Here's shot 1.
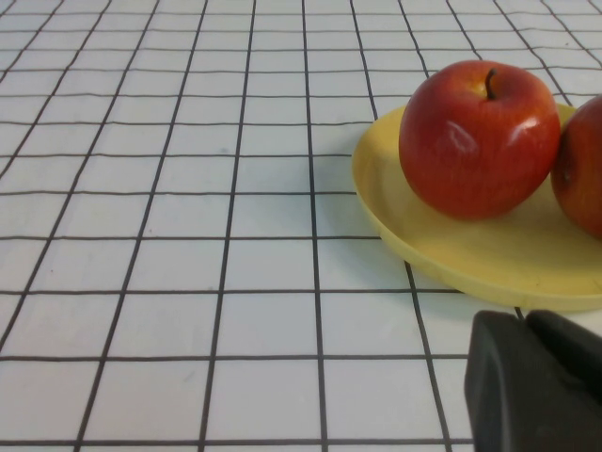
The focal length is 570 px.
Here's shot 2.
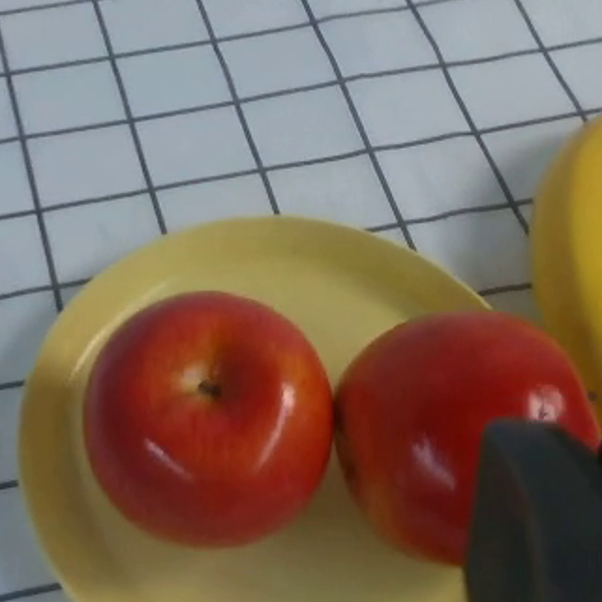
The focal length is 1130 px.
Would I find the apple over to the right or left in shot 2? left
